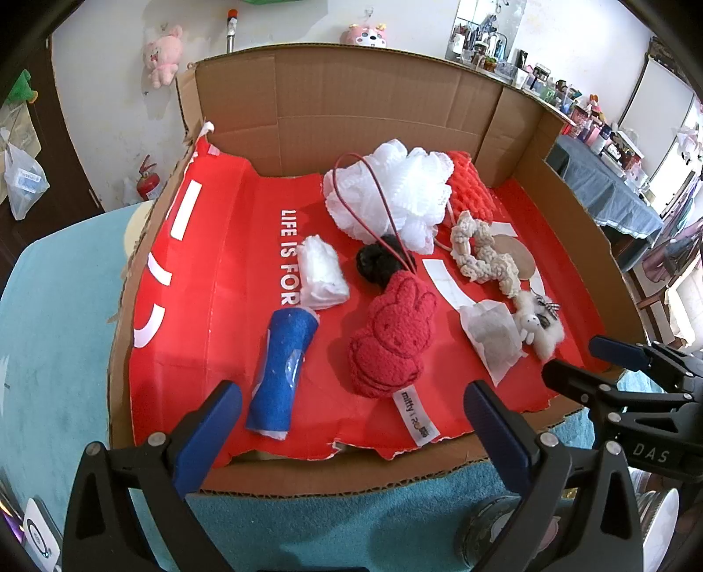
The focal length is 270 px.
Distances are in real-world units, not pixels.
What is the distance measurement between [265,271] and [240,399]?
0.107 meters

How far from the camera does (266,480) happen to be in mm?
100

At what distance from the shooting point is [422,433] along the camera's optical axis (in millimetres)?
126

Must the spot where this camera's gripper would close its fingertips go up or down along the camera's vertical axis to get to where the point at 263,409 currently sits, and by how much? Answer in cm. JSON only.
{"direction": "down", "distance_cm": 2.0}

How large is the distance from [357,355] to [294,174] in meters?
0.201

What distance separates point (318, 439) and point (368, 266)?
0.355 feet

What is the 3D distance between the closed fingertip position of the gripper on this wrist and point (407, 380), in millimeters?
33

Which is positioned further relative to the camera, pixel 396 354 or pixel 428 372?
pixel 428 372

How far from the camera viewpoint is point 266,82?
156 millimetres

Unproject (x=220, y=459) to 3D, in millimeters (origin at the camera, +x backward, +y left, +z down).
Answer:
(-111, 68, 80)

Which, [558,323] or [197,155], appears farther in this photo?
[558,323]

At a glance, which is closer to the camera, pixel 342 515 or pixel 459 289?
pixel 342 515

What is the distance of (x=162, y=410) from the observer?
106mm

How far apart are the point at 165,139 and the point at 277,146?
1120 millimetres

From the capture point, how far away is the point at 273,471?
0.110 meters

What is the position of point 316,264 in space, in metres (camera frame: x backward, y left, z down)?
(-0.170, 0.023, -0.026)

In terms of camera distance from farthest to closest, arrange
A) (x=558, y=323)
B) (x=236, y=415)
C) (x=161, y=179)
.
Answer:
(x=161, y=179) → (x=558, y=323) → (x=236, y=415)

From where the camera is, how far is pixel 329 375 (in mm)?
157

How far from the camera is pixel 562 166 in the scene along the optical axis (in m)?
0.468

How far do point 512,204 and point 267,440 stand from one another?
34.0 cm

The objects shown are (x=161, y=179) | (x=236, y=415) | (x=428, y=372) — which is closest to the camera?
(x=236, y=415)

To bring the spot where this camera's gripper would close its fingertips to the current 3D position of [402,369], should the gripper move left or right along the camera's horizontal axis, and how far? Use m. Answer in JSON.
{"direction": "right", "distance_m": 0.027}

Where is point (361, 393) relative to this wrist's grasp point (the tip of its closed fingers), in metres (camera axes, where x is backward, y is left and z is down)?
(-0.021, -0.006, 0.016)

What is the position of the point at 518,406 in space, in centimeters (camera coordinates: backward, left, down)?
(-15.3, -11.6, 7.1)

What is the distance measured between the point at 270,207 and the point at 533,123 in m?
0.299

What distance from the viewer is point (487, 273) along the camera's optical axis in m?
0.191

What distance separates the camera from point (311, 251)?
0.173 meters
